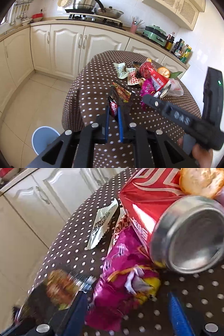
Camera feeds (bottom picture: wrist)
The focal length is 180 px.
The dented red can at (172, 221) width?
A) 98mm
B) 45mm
B
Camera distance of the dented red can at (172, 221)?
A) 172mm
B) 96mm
B
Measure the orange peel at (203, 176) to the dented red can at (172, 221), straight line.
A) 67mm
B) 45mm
A
